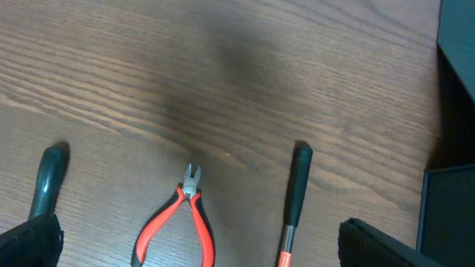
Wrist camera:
teleop check: sideways distance from claw to the black handle at (303, 152) (mm)? Answer in JSON. Positive means right.
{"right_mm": 105}
teleop check: sideways distance from claw to the curved black-and-red handle at (160, 217) (mm)? Answer in JSON. Positive means right.
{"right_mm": -38}
Tell me the along-axis distance from the gripper's tips to the curved black-and-red handle at (160, 217). In mm, please. Answer in JSON.
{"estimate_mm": 135}
How far must you still advance to be level with the black handle at (303, 152) (mm)? Answer in JSON.
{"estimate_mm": 184}
